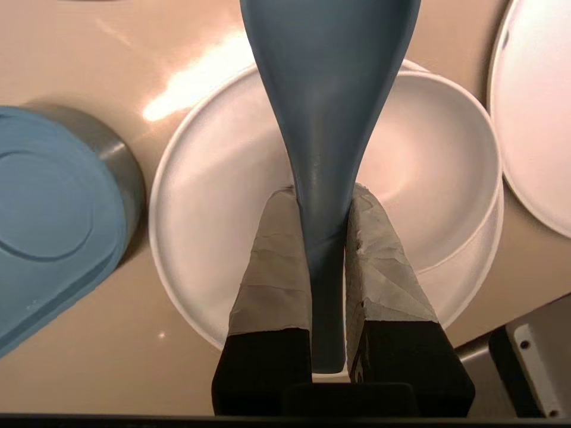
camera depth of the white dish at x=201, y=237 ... 0.267 m
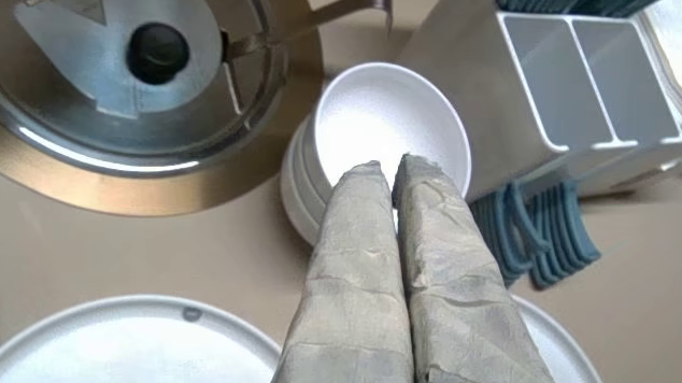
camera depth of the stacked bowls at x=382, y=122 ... 0.466 m
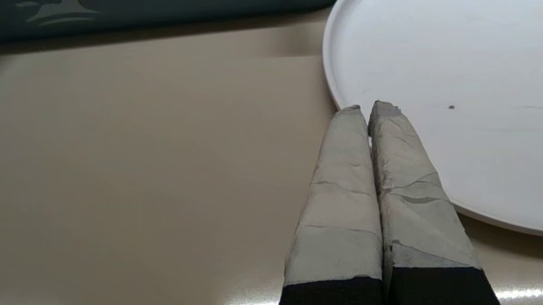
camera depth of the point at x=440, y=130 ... 0.254 m
